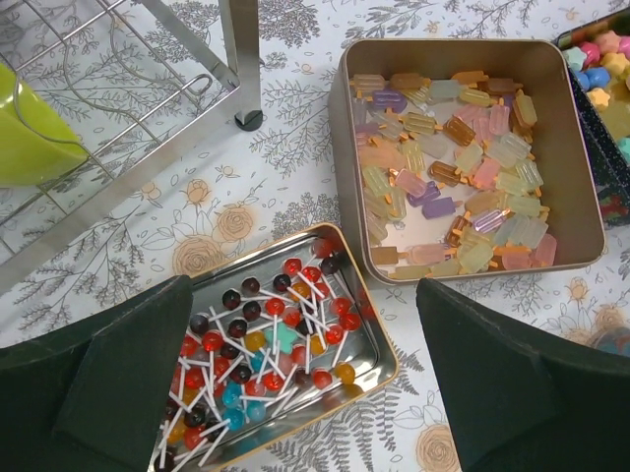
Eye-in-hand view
**sideways offset the tray at x=574, y=220 vs gripper
[A] 214 mm to the left
[B] 214 mm to the right**
[B] 214 mm to the right

**What distance along the pointing axis separates the jaws from the tray at x=574, y=220?
[A] 126 mm
[B] 77 mm
[C] 29 mm
[D] 47 mm**
[A] 126 mm

